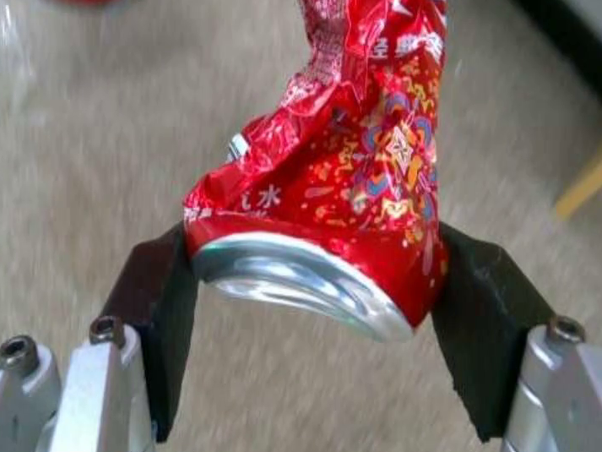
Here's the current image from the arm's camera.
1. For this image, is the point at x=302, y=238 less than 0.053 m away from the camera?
No
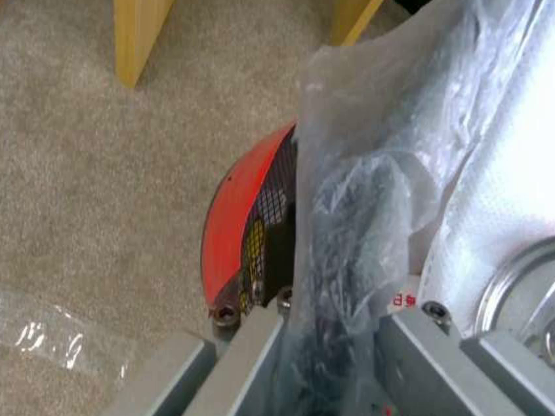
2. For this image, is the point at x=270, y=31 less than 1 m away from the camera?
Yes
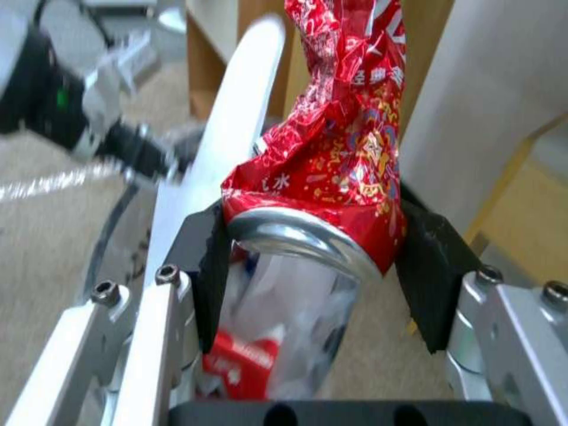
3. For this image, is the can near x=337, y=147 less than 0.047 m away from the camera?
No
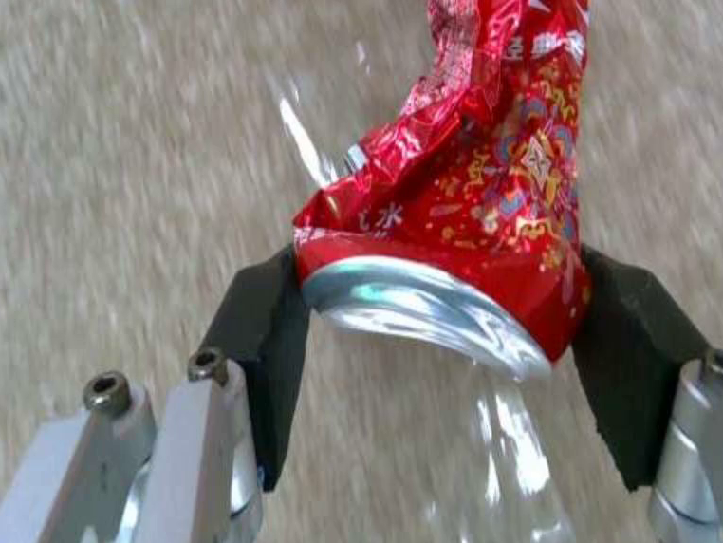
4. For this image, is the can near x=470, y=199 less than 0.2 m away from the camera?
Yes
